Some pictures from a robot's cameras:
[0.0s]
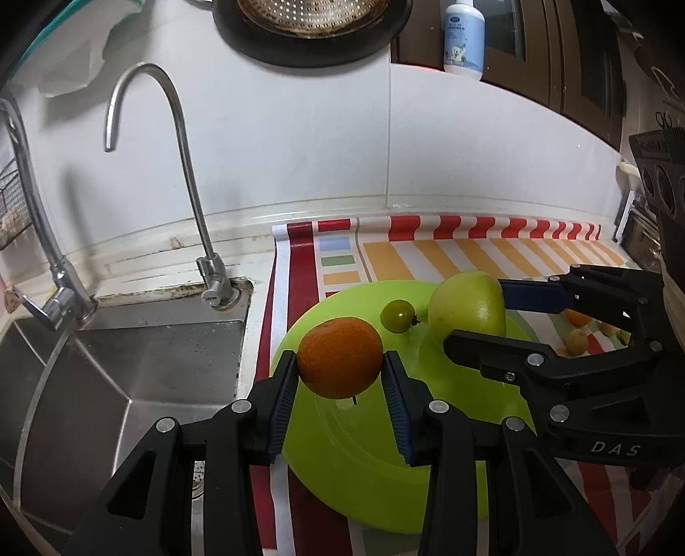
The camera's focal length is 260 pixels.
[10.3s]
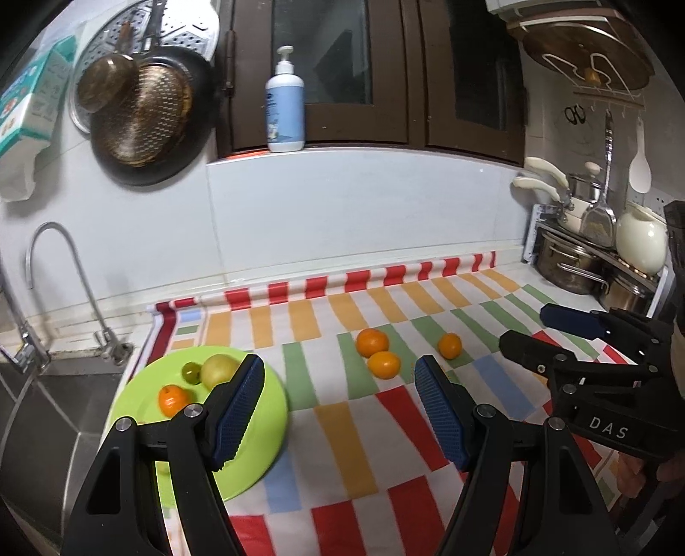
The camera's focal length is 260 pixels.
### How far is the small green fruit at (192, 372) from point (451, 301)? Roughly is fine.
42 cm

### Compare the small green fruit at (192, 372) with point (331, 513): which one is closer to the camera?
point (331, 513)

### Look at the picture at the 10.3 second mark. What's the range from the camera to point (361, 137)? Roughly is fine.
43 cm

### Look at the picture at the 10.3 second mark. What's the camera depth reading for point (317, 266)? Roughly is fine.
46 cm

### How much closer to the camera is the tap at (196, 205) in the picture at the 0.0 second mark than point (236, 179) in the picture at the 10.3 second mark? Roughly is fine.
13 cm

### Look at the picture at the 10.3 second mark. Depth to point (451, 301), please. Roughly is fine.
44 cm

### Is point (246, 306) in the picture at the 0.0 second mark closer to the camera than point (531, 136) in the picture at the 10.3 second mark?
yes

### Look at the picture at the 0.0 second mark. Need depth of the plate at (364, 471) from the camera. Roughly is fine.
13 cm

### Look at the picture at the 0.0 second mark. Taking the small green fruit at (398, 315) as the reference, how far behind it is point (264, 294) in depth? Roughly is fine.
7 cm

